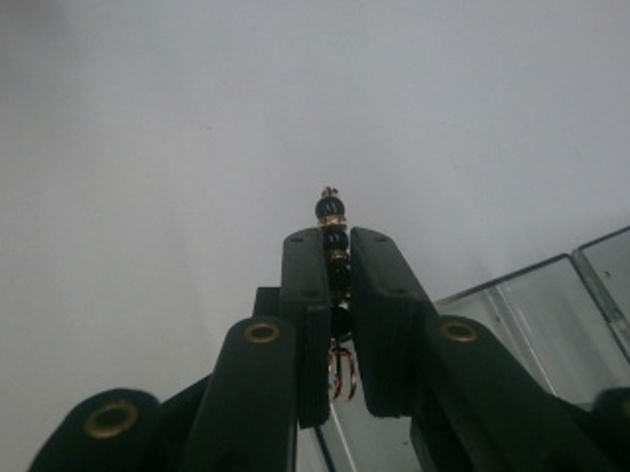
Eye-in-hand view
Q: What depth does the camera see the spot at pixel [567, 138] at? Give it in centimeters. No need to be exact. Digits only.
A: 27
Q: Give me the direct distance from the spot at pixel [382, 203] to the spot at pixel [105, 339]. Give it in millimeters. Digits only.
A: 152
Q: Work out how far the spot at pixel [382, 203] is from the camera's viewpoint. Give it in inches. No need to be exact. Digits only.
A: 9
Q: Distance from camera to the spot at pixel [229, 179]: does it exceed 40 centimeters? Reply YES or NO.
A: NO
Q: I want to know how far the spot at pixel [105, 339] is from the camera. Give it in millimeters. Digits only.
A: 186
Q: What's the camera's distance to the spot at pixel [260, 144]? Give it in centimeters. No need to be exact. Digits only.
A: 23
